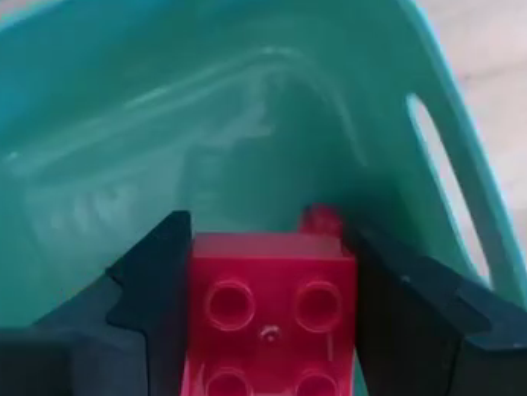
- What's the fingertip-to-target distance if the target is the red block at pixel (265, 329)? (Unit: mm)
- 25 mm.
